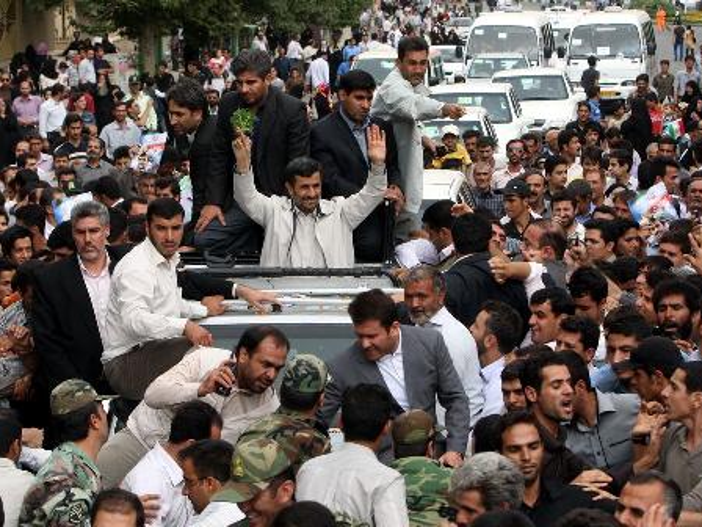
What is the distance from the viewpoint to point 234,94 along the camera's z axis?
42.9 feet

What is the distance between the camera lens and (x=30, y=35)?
51175 mm

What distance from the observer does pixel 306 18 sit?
53177 millimetres

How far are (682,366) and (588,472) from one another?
0.68 meters

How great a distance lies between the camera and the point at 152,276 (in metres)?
10.4

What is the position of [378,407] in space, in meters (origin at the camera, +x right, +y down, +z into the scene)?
(0.10, 0.55, 8.42)

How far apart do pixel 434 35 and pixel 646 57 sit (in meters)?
25.9

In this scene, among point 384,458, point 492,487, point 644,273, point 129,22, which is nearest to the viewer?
point 492,487

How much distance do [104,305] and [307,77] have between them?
3267 cm

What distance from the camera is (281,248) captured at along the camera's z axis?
11879mm

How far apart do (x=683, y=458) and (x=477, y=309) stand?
2.98 metres

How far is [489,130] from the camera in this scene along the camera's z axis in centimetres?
2578

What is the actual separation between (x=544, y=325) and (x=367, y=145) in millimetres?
1884

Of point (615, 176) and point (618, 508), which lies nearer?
point (618, 508)

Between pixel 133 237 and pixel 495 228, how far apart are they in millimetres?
2483

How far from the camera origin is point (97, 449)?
908 centimetres

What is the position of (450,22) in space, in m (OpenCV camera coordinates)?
(3.60, -8.69, 79.63)

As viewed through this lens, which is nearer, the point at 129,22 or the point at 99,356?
the point at 99,356

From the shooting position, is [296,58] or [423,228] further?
[296,58]

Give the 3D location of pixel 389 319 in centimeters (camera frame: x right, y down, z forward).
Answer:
(17, 24, 951)

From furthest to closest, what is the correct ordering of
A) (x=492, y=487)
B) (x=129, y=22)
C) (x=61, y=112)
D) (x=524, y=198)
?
(x=129, y=22), (x=61, y=112), (x=524, y=198), (x=492, y=487)

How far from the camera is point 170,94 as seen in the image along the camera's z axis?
13.0 meters

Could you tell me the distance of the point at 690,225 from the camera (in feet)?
47.1
